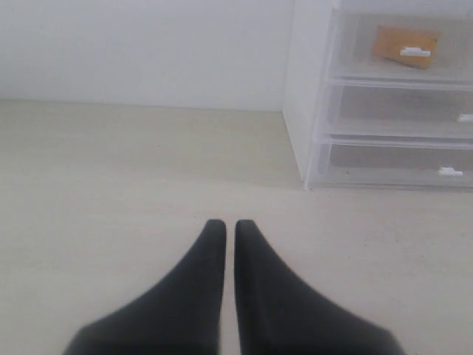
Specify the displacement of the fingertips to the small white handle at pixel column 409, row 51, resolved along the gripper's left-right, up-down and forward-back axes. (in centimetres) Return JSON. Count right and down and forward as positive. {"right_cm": 18.6, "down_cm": -4.4, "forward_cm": 31.0}
